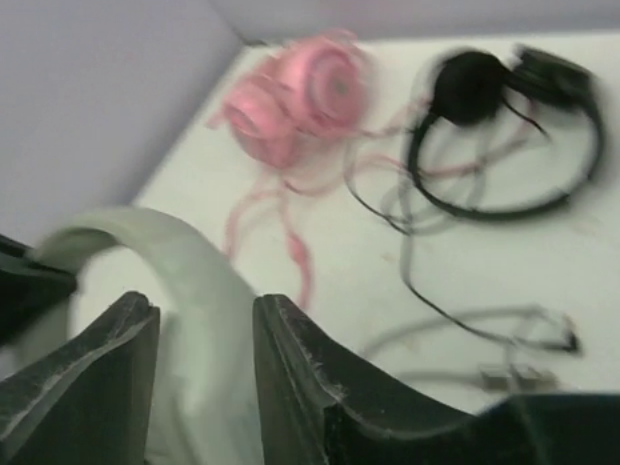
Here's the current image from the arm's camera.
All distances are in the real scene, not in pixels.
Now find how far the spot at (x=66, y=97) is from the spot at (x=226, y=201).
Approx. 0.282 meters.
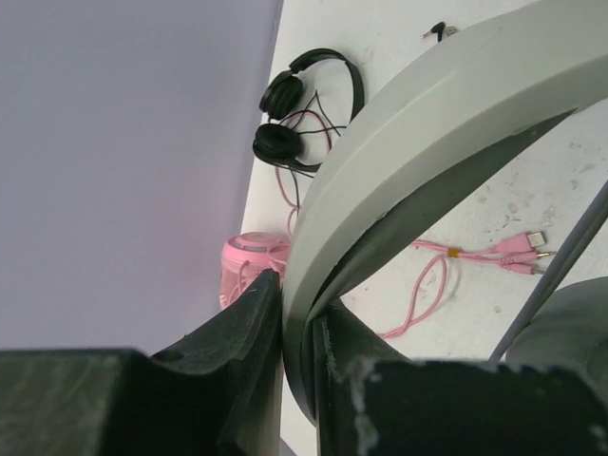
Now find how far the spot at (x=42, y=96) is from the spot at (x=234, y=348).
Approx. 0.545 meters.
